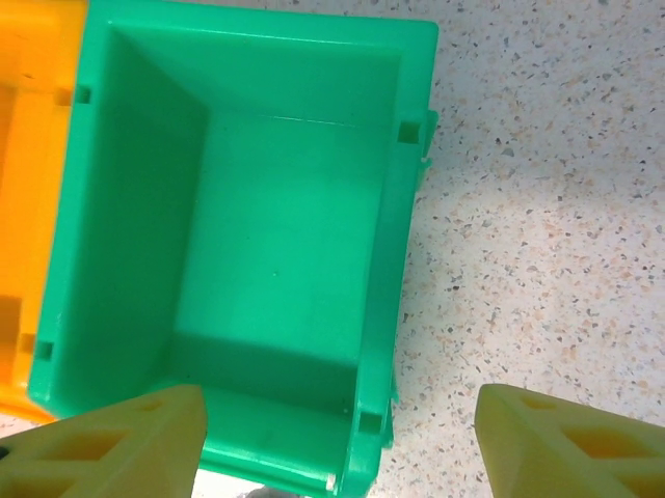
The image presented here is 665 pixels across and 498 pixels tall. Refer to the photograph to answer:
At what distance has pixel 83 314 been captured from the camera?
142 millimetres

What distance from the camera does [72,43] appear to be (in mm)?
141

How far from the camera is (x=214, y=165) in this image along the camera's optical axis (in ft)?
0.688

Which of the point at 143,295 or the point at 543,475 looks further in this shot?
the point at 143,295

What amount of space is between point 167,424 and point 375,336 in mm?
65

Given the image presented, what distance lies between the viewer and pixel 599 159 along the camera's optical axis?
7.33 inches

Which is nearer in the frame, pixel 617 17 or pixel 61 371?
pixel 61 371

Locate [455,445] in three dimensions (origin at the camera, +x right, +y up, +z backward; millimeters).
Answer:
(58, -92, -194)

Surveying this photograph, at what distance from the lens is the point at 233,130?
0.210 metres

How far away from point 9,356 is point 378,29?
9.31 inches

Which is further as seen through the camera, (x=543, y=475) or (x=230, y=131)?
(x=230, y=131)

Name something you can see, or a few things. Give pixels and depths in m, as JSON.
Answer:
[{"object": "orange bin", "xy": [31, 156], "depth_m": 0.228}]

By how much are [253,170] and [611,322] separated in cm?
18.5

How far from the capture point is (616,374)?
18.3cm

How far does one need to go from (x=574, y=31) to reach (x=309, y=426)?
22.2 cm

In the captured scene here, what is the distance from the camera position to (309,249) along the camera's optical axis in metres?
0.203

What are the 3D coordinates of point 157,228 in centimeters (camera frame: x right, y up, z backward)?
(-7.7, 1.1, -17.6)

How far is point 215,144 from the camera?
20.9 centimetres
